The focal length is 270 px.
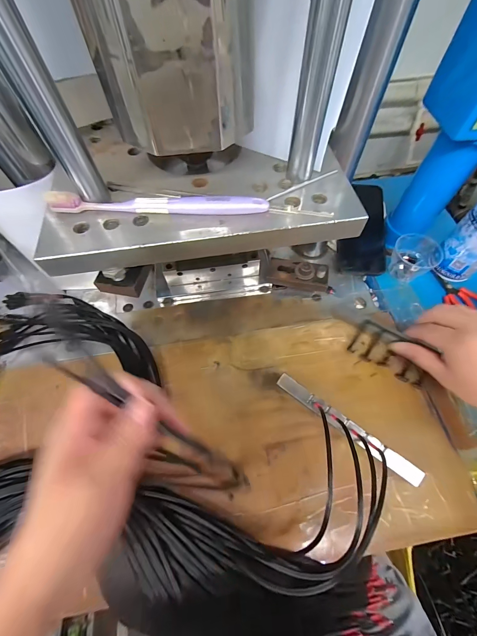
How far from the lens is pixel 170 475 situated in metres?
0.291

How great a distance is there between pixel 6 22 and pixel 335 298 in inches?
17.13

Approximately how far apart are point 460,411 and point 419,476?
0.106 metres

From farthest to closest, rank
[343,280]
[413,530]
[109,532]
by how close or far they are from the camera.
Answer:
1. [343,280]
2. [413,530]
3. [109,532]

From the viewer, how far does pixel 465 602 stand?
515 mm

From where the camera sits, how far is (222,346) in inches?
14.73

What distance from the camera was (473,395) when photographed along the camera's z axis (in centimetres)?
28.6

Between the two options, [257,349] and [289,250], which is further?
[289,250]

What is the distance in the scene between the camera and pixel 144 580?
247mm

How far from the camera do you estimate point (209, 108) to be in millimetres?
185

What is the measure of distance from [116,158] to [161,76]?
0.436 feet

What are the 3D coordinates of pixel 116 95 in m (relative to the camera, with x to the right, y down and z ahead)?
(-0.083, -0.151, 0.183)

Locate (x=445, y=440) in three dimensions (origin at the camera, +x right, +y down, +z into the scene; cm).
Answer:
(24.5, 14.5, 32.0)

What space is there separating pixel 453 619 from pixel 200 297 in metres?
0.742

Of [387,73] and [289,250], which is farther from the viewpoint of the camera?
[289,250]

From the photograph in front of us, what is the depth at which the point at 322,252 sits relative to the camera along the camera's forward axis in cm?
45.7

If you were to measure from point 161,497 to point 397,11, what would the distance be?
1.565ft

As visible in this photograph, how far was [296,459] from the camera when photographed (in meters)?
0.311

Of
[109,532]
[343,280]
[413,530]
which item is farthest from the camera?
[343,280]

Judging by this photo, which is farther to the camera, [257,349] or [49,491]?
[257,349]

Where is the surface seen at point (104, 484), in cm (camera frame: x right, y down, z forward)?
(-9.3, 11.6, 18.8)

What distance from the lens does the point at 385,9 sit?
21.1 cm

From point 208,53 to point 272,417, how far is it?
1.090 ft
